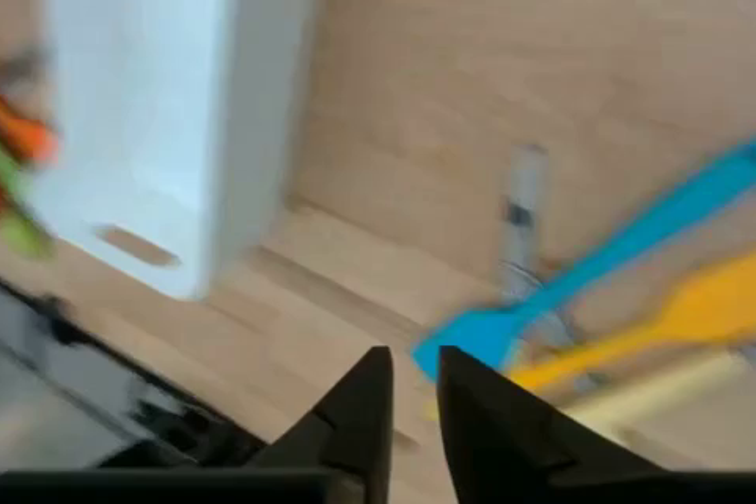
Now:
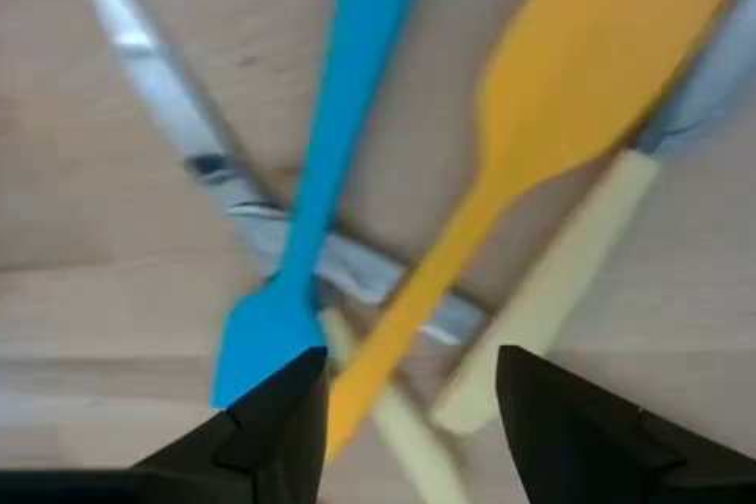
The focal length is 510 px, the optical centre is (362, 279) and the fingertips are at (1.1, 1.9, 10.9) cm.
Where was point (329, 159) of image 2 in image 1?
[590, 273]
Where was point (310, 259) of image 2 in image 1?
[533, 313]
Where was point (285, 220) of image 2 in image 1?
[536, 287]
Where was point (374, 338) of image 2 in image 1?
[537, 368]
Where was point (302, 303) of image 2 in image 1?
[511, 331]
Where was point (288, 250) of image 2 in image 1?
[525, 302]
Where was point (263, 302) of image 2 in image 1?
[487, 318]
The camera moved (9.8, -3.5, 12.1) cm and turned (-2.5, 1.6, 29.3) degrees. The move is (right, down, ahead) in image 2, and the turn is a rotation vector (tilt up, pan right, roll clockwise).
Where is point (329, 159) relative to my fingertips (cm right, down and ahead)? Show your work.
Same point in image 1: (590, 273)
Lens distortion: small
With the camera's turn undone = (590, 273) rotated by (2.5, -1.6, -29.3) degrees = (538, 145)
Parallax in x = 538 - 329 = 209 px
Pixels from centre = 538 - 362 = 176 px
Depth = (focal length * move right - pixels from centre * move ahead) / parallax = (510 * 9.8 - 176 * 12.1) / 209 = (4998 - 2129.6) / 209 = 2868.4 / 209 = 13.7 cm
Right of the camera = (x - centre x) * depth / focal length = (329 - 362) * 13.7 / 510 = -0.9 cm
Down from the camera = (y - centre y) * depth / focal length = (159 - 279) * 13.7 / 510 = -3.2 cm
Offset = (right, down, depth) - fingertips = (-0.9, -3.2, 13.7) - (1.1, 1.9, 10.9) = (-2.0, -5.1, 2.8) cm
Is that point where the fingertips would close? no
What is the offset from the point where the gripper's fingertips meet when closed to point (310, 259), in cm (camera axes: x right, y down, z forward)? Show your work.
Same point in image 1: (533, 313)
Lens distortion: small
With the camera's turn undone = (533, 313) rotated by (2.5, -1.6, -29.3) degrees = (507, 208)
Parallax in x = 507 - 310 = 197 px
Pixels from centre = 507 - 362 = 145 px
Depth = (focal length * move right - pixels from centre * move ahead) / parallax = (510 * 9.8 - 145 * 12.1) / 197 = (4998 - 1754.5) / 197 = 3243.5 / 197 = 16.5 cm
Right of the camera = (x - centre x) * depth / focal length = (310 - 362) * 16.5 / 510 = -1.7 cm
Down from the camera = (y - centre y) * depth / focal length = (259 - 279) * 16.5 / 510 = -0.6 cm
Offset = (right, down, depth) - fingertips = (-1.7, -0.6, 16.5) - (1.1, 1.9, 10.9) = (-2.8, -2.5, 5.6) cm
Is that point where the fingertips would close? no
